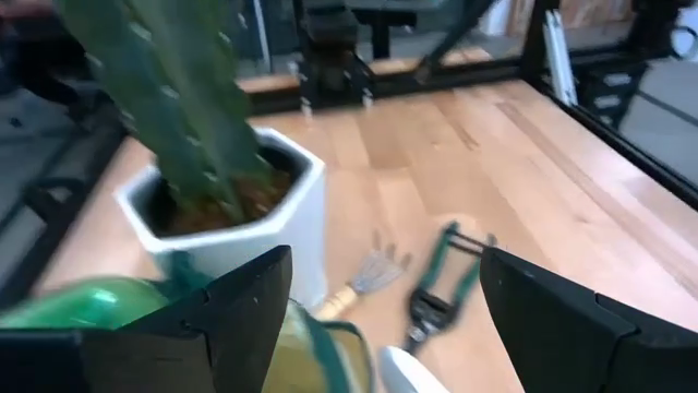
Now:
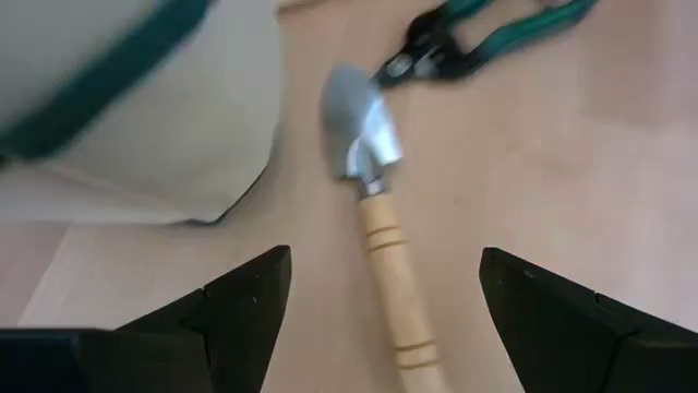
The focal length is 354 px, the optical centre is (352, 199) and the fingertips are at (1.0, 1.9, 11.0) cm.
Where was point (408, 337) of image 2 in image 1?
out of view
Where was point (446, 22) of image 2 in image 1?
[420, 293]
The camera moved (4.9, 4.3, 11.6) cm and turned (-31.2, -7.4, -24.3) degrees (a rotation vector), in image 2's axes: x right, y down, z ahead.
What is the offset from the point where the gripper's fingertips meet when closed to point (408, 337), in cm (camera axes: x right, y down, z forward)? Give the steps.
In image 1: out of view, so can't triangulate
Depth ≈ 15.3 cm
Right of the camera = (x - centre x) · depth / focal length = (408 - 352) · 15.3 / 354 = 2.4 cm
Down from the camera = (y - centre y) · depth / focal length = (337 - 199) · 15.3 / 354 = 6.0 cm
From the fingertips = (right, down, depth) - fingertips = (2.4, 6.0, 15.3) - (1.0, 1.9, 11.0) = (1.4, 4.1, 4.3) cm
Is that point where the fingertips would close? no
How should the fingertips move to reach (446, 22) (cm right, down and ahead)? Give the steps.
In image 1: (420, 293)
Lens distortion: small
Corrected for the turn = (420, 293) rotated by (31.2, 7.4, 24.3) degrees = (463, 132)
Disparity in y = 132 - 22 = 110 px
Pixels from centre = 132 - 199 = -67 px
Depth = (focal length · move down - pixels from centre · move ahead) / disparity = (354 · 4.3 - (-67) · 11.6) / 110 = (1522.2 - (-777.2)) / 110 = 2299.4 / 110 = 20.9 cm
Right of the camera ≈ 5.6 cm
Down from the camera ≈ -10.6 cm
From the fingertips = (right, down, depth) - fingertips = (5.6, -10.6, 20.9) - (1.0, 1.9, 11.0) = (4.6, -12.5, 9.9) cm
Is that point where the fingertips would close? no
